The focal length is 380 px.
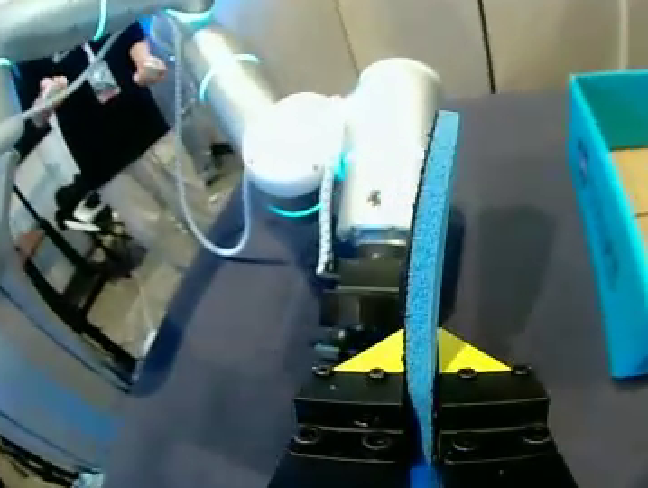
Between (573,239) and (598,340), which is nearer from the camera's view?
(598,340)

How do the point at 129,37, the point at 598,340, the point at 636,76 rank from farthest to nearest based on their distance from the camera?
the point at 129,37 > the point at 636,76 > the point at 598,340

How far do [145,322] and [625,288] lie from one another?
2093 mm

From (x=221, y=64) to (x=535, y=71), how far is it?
137.1 cm

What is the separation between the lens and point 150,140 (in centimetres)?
120.4

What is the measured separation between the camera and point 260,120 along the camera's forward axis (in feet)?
1.248

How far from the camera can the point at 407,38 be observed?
58.13 inches

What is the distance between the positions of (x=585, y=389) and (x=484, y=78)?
142.7 cm

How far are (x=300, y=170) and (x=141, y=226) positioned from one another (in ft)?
3.513

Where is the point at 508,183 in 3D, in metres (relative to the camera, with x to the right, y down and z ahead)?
(0.269, -0.087, 0.507)

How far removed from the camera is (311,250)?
57.9 cm

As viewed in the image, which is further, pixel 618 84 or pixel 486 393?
pixel 618 84

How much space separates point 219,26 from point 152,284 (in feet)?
6.109

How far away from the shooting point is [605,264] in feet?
1.008

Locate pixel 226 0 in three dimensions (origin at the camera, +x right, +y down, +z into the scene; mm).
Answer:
(-602, -1234, 1691)

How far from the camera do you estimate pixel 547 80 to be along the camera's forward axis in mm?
1292

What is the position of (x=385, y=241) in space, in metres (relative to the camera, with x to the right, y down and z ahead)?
(0.054, -0.002, 0.332)

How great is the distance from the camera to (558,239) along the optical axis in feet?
1.340

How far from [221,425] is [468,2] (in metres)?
1.501

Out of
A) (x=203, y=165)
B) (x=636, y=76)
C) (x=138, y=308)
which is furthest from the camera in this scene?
(x=203, y=165)

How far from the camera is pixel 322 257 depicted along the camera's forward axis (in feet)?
1.240

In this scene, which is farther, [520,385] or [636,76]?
[636,76]

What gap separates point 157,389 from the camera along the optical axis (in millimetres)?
511
